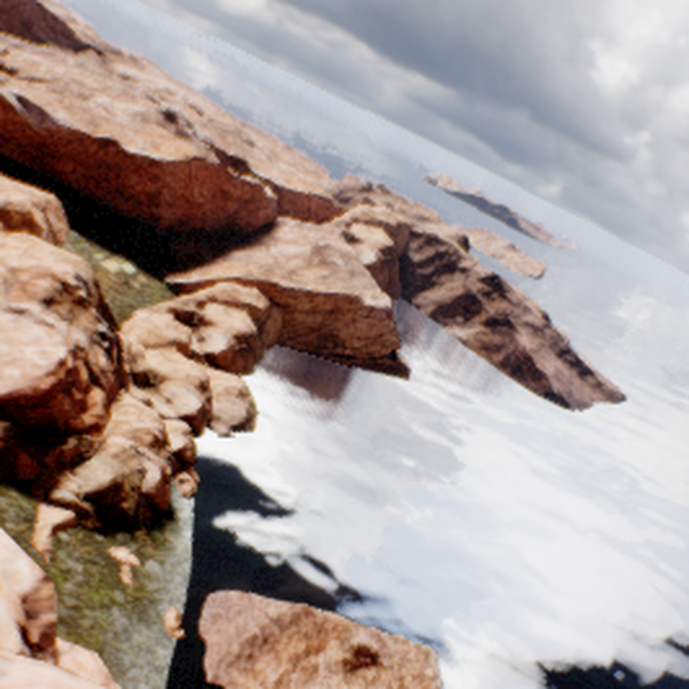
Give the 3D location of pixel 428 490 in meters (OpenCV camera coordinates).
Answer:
(7.00, 12.42, 67.20)

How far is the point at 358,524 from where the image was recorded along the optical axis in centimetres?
5743

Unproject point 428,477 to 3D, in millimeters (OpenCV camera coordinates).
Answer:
(7223, 11724, 69471)

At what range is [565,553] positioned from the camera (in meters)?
67.9

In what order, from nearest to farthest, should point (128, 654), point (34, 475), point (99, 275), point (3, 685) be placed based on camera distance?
point (3, 685) → point (128, 654) → point (34, 475) → point (99, 275)

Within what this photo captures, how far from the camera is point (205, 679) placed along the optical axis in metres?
38.0

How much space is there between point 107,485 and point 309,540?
50.4ft

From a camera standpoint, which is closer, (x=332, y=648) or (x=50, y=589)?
(x=50, y=589)

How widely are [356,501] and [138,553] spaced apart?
69.2 feet

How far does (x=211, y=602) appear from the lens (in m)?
42.6

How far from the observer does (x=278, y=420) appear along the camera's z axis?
67044 millimetres

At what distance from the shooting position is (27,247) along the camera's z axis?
2014 inches

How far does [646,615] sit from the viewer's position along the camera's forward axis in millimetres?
63868

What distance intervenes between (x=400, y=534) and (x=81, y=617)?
2746cm

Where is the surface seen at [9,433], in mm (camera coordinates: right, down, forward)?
(-16747, 4736, 41573)

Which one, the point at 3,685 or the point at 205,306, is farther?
the point at 205,306

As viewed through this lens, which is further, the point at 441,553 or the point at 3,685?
the point at 441,553

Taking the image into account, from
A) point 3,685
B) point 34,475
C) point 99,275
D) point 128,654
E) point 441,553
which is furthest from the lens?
point 99,275

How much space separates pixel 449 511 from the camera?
2580 inches

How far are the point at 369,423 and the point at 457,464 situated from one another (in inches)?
352

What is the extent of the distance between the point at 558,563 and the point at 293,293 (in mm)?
34706

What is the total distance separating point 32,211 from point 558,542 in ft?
162

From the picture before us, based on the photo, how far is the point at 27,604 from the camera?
14.3 metres
